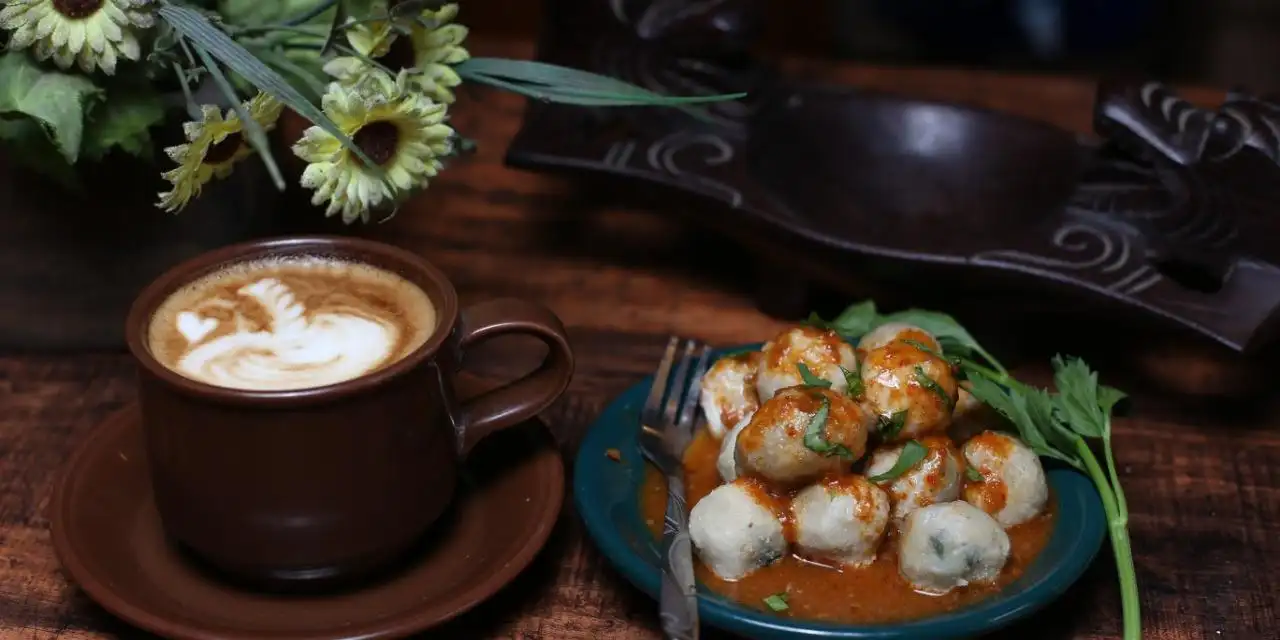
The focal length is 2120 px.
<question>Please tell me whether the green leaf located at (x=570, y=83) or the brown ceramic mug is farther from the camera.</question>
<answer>It would be the green leaf.</answer>
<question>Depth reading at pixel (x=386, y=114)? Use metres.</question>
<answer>Around 0.563 metres.</answer>
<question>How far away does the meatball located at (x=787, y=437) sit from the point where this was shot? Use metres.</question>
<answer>Close to 0.526 metres.</answer>
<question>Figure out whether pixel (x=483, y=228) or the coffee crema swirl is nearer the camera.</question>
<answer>The coffee crema swirl is nearer.</answer>
